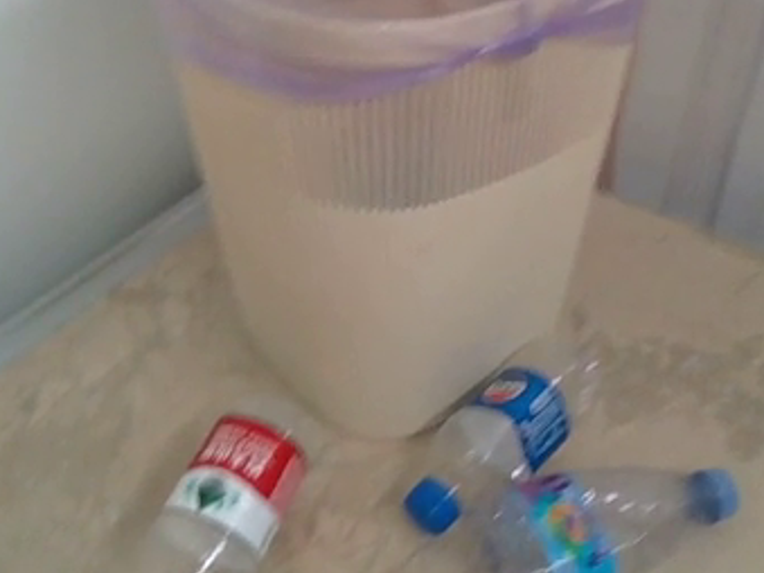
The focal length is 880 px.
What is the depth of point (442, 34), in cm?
37.3
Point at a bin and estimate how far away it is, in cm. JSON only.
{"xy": [402, 53], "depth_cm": 37.5}
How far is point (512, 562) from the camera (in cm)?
47.5
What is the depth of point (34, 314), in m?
0.664
